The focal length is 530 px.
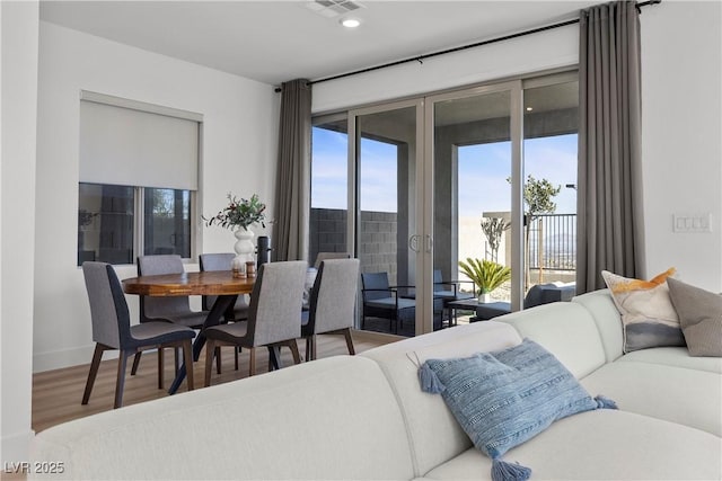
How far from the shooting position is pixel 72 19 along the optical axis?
4043 mm

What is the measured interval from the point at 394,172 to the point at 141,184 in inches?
93.0

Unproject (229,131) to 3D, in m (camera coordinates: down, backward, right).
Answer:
(-1.13, -5.45, -1.36)

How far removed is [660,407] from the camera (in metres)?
1.97

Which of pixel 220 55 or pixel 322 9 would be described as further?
pixel 220 55

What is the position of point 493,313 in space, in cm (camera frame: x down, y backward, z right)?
(63, -454, 114)

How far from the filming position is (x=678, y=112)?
3580 millimetres

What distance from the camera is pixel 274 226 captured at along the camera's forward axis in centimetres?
586

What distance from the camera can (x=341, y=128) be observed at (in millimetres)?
5641

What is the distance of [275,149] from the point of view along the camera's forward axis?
19.4 ft

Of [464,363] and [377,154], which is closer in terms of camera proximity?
[464,363]

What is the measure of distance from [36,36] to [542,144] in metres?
3.50

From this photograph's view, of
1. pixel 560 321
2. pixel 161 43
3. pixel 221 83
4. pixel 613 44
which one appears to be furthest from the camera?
pixel 221 83

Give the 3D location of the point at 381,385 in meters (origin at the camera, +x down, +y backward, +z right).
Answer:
(0.39, -1.40, 0.06)

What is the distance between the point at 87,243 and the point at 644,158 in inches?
174

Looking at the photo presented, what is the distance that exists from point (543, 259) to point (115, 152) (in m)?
3.73

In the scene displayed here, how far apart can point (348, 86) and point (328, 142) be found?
658mm

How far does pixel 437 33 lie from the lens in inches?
170

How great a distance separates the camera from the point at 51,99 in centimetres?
410

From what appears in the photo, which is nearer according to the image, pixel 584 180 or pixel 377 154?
pixel 584 180

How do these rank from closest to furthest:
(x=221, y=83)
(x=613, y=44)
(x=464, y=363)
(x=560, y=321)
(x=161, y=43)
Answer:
(x=464, y=363) → (x=560, y=321) → (x=613, y=44) → (x=161, y=43) → (x=221, y=83)

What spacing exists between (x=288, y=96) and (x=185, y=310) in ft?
8.85

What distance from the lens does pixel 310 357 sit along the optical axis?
3.83 meters
